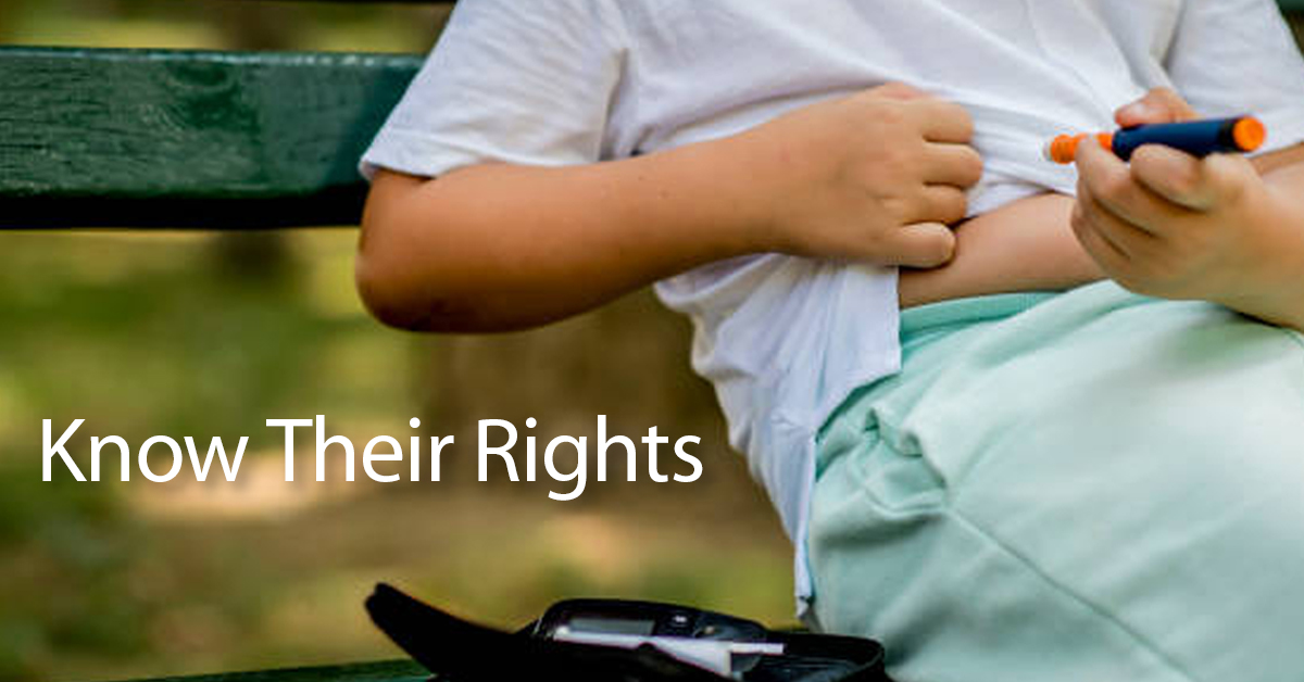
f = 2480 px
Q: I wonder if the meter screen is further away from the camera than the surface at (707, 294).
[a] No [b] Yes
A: [a]
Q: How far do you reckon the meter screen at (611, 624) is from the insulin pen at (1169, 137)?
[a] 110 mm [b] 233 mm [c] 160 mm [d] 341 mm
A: [d]
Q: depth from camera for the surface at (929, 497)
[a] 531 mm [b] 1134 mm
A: [b]
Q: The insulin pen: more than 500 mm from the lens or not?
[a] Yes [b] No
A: [a]
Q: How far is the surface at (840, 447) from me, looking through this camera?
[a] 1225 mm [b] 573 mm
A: [a]
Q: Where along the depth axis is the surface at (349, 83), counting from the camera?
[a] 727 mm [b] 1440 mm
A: [b]
